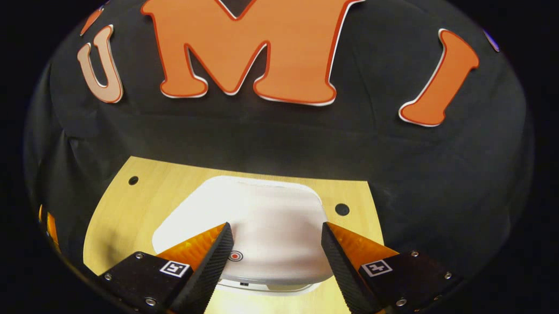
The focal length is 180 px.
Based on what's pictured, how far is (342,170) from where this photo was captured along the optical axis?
52.8 centimetres

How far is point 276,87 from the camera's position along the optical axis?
28.5 cm

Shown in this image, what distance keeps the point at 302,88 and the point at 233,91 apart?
125mm

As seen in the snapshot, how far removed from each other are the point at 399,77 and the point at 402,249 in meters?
0.852

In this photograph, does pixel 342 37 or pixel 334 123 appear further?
pixel 334 123

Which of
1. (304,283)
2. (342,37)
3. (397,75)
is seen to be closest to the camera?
(304,283)

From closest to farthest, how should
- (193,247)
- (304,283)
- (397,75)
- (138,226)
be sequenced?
(193,247)
(304,283)
(397,75)
(138,226)

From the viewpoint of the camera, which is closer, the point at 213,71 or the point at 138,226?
the point at 213,71

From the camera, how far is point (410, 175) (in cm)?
48.6

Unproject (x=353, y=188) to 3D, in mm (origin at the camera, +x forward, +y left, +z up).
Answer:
(603, -278, -137)

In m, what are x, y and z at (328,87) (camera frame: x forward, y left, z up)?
(0.273, -0.087, 0.137)

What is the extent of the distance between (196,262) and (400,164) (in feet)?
1.902

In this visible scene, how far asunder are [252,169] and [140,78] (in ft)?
1.509

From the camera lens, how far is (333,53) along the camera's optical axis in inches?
8.42

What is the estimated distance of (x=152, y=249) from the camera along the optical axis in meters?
0.353

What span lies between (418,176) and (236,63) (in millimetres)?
658

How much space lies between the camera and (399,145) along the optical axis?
384mm

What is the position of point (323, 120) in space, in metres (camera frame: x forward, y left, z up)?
(0.349, -0.093, 0.088)

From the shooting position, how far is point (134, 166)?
59.4 cm

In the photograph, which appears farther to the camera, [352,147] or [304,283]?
[352,147]

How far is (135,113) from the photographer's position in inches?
13.96

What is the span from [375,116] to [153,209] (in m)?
0.735

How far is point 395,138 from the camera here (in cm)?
36.5
